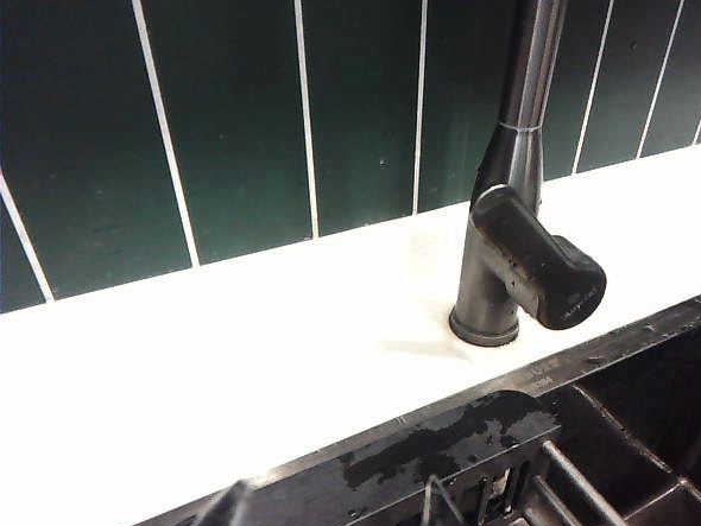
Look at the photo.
* **the faucet at [516, 265] ahead of fingertips along the approach axis:** 6.4 inches
* **lateral correction for the faucet at [516, 265]:** Right 2.6 inches
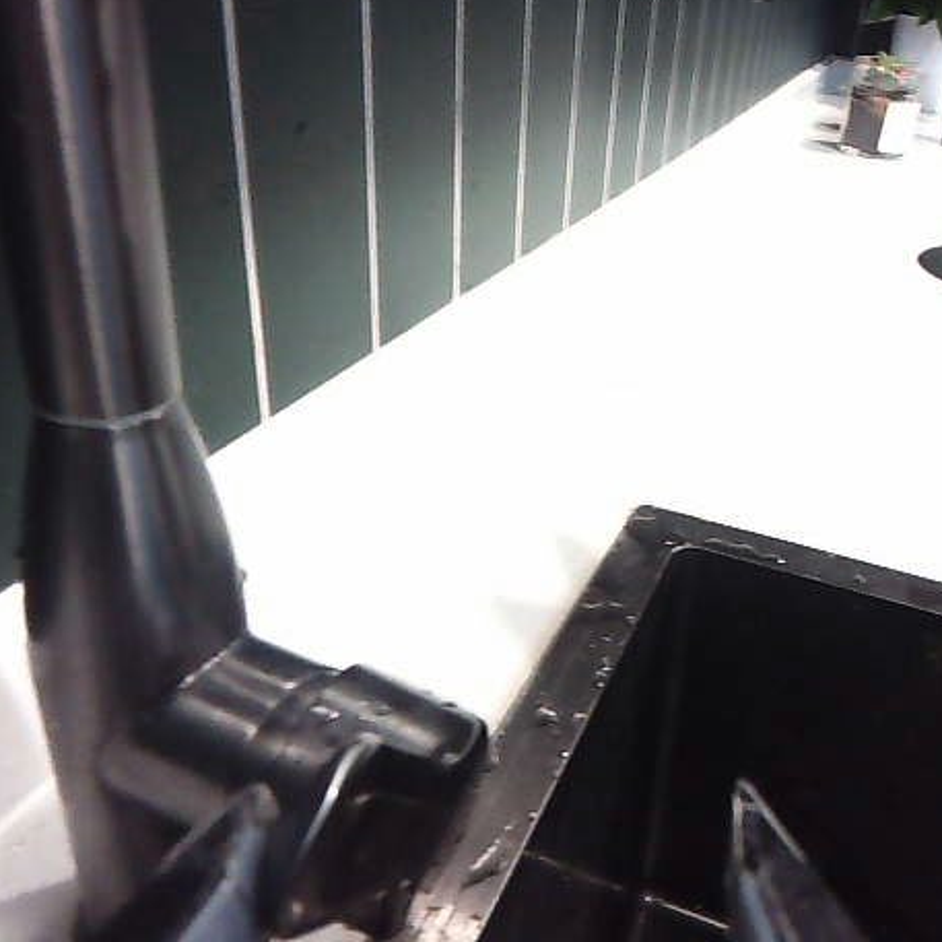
* **the faucet at [254, 734] ahead of fingertips along the approach axis:** 2.5 inches
* **lateral correction for the faucet at [254, 734]:** Left 2.2 inches
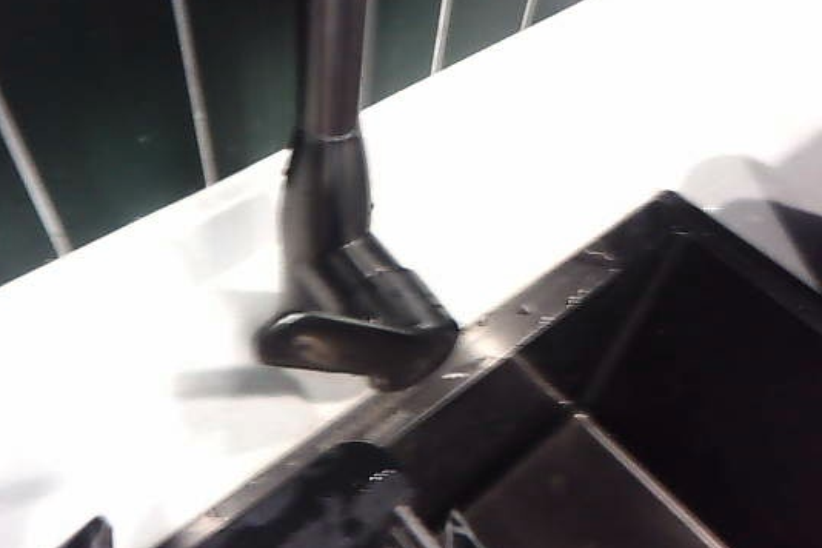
* **the faucet at [390, 337] ahead of fingertips along the approach axis:** 5.5 inches
* **lateral correction for the faucet at [390, 337]:** Right 1.0 inches
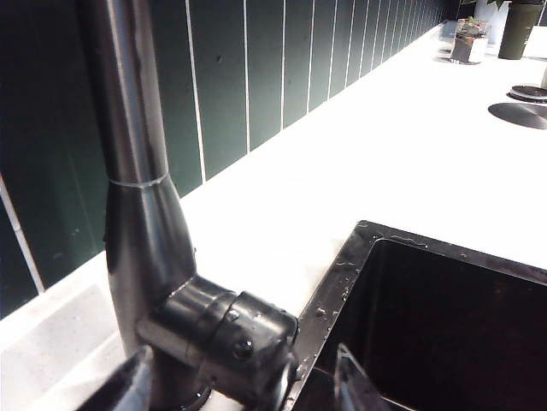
* **the faucet at [225, 342] ahead of fingertips along the approach axis:** 2.0 inches
* **lateral correction for the faucet at [225, 342]:** Left 0.6 inches
